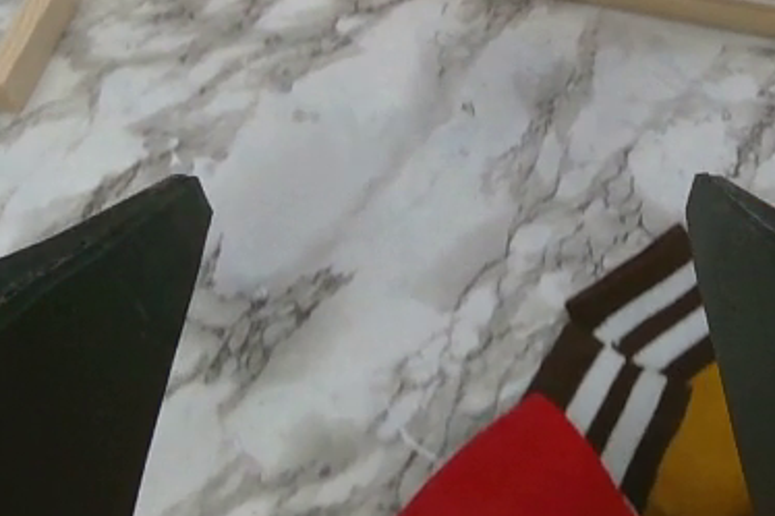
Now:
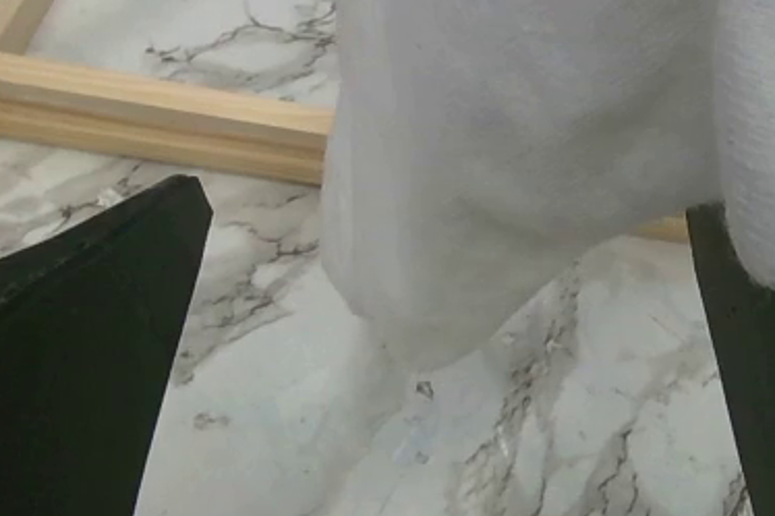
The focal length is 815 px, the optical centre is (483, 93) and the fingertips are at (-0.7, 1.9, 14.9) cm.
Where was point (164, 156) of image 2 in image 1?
out of view
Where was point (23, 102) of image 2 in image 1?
out of view
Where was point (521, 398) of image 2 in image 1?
[544, 120]
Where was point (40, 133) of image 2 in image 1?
out of view
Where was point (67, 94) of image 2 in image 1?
out of view
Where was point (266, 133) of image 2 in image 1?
out of view
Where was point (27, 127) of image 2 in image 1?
out of view
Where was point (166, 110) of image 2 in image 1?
out of view
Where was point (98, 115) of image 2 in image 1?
out of view
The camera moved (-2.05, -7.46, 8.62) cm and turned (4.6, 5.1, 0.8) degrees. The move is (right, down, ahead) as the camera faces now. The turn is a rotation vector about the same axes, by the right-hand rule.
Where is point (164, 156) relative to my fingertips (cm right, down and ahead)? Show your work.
Match in image 1: out of view, so can't triangulate
Depth ≈ 34.6 cm
Right of the camera = (x - centre x) × depth / focal length = (164 - 483) × 34.6 / 815 = -13.5 cm
Down from the camera = (y - centre y) × depth / focal length = (156 - 93) × 34.6 / 815 = 2.7 cm
From the fingertips = (right, down, depth) - fingertips = (-13.5, 2.7, 34.6) - (-0.7, 1.9, 14.9) = (-12.8, 0.8, 19.7) cm
Between the fingers? no
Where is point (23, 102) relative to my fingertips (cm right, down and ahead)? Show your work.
Match in image 1: out of view, so can't triangulate
Depth ≈ 33.5 cm
Right of the camera ≈ -19.1 cm
Down from the camera ≈ 0.4 cm
From the fingertips = (right, down, depth) - fingertips = (-19.1, 0.4, 33.5) - (-0.7, 1.9, 14.9) = (-18.4, -1.5, 18.6) cm
Between the fingers? no
